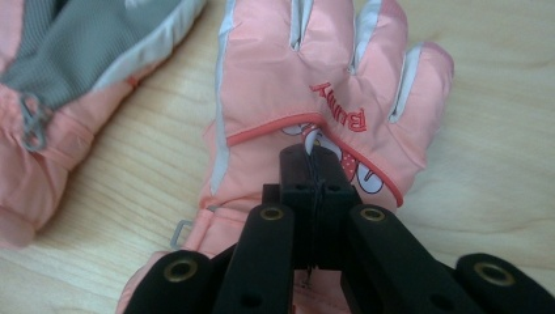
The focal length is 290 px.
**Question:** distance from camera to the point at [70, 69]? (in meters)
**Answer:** 0.145

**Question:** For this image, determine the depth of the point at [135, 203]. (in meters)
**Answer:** 0.152

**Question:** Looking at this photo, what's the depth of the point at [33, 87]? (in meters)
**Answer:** 0.137

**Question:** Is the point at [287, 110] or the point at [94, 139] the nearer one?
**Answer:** point at [287, 110]

